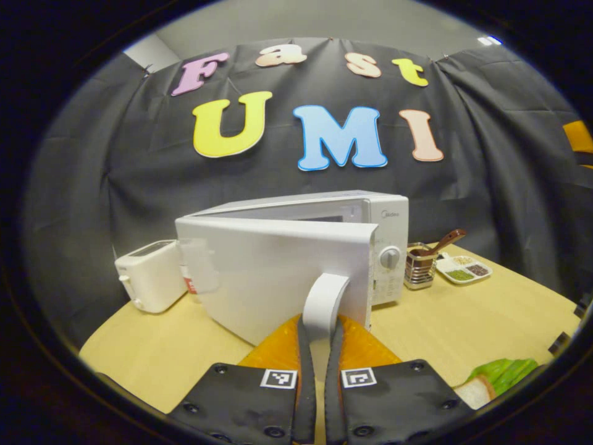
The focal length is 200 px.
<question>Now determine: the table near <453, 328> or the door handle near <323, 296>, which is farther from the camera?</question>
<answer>The table is more distant.</answer>
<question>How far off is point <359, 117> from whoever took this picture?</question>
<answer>I'd estimate 27.8 in.</answer>
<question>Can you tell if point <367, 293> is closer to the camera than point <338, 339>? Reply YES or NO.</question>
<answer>NO</answer>
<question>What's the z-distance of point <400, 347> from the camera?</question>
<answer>Estimated at 9.9 in.</answer>
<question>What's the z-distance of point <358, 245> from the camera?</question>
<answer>I'd say 4.7 in.</answer>
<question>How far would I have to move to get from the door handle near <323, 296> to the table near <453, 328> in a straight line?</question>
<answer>That's roughly 14.6 in.</answer>
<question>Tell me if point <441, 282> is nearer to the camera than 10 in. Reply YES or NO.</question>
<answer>NO</answer>
